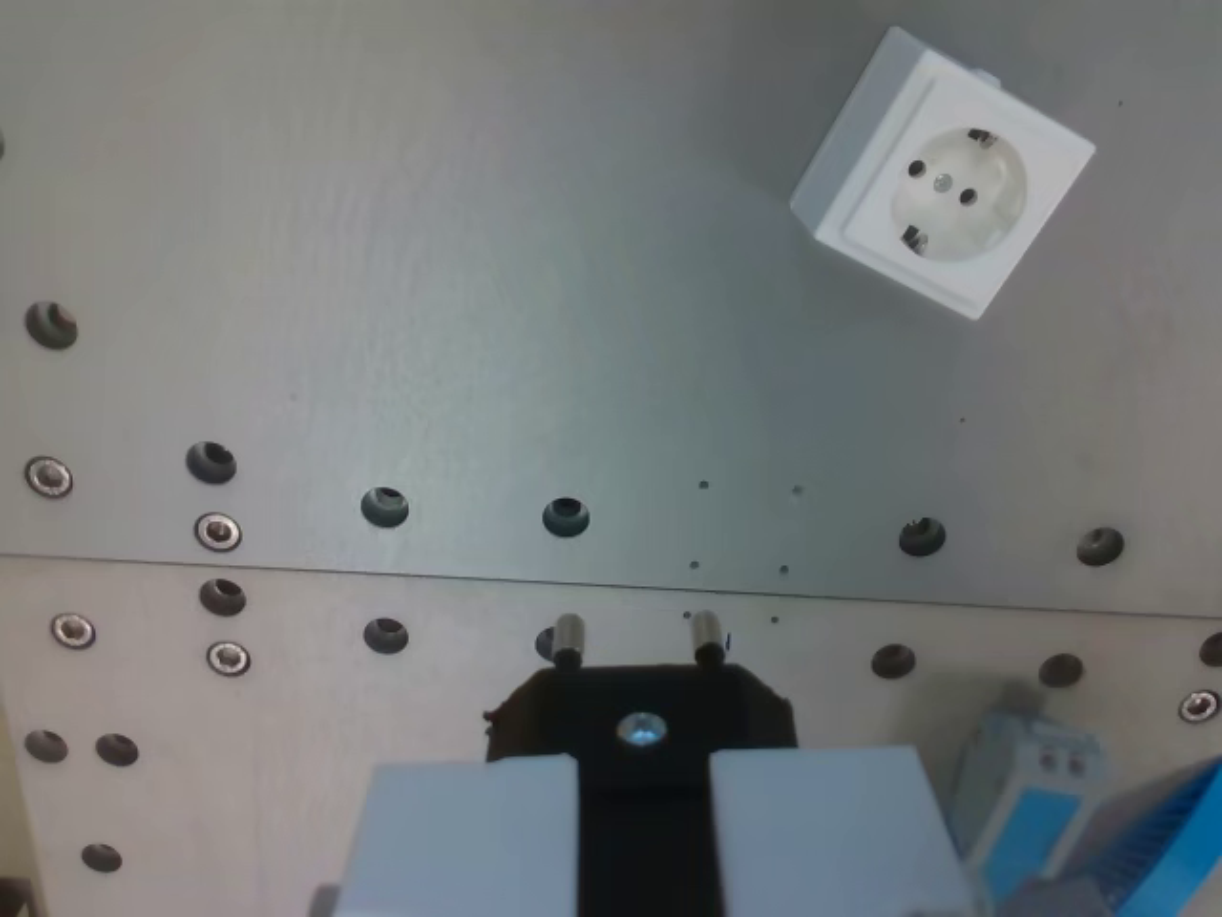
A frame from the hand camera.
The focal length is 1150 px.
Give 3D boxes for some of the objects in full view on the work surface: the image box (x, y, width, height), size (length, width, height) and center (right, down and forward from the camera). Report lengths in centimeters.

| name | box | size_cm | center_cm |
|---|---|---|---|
| white power socket | [790, 29, 304, 290] | [6.2, 6.0, 5.4] | [9.9, -9.1, 36.4] |

